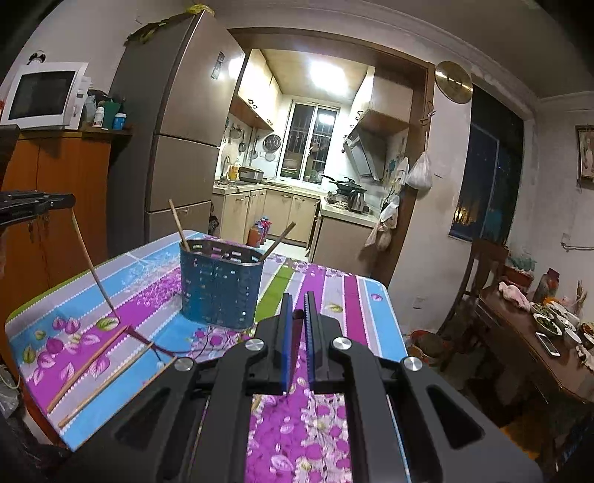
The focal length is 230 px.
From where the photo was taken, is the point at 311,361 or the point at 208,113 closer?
the point at 311,361

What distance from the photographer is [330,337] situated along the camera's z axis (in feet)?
0.287

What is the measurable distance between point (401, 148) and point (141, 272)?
2.035m

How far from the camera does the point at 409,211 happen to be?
141.8 cm

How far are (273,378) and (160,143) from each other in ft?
3.490

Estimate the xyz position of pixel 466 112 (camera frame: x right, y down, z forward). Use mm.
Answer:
(1280, -1015, 1151)

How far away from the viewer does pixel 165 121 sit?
77.0 cm

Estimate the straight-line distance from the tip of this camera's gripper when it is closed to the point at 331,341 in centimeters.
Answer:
4.9

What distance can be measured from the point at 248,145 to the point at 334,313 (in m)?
3.429

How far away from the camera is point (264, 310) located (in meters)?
0.480

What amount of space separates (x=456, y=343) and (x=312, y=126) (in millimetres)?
3558

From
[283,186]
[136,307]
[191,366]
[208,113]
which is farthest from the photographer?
[283,186]

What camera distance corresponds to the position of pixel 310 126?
3.396m

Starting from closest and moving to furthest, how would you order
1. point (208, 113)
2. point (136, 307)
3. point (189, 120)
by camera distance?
1. point (136, 307)
2. point (189, 120)
3. point (208, 113)

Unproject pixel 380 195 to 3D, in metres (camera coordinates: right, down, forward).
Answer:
(0.832, -0.510, 2.166)

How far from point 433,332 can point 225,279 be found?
201.4 cm

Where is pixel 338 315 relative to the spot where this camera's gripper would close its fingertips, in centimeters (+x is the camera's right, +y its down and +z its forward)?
(9.3, 13.0, 38.9)

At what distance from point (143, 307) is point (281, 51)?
260.3cm

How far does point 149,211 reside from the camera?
2.859 feet

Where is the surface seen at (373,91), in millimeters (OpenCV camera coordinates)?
(603, -1236, 1452)

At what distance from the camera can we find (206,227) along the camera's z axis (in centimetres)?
143.8

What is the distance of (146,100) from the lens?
73.5cm

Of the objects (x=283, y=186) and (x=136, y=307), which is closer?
(x=136, y=307)

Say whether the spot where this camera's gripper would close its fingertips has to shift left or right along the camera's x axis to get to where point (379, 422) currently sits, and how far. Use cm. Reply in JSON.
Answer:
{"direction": "right", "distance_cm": 2.0}

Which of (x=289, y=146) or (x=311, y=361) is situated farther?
(x=289, y=146)

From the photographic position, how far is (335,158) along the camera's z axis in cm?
348.1

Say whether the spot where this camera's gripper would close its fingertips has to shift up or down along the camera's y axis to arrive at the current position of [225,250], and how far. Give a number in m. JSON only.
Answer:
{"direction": "up", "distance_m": 0.028}
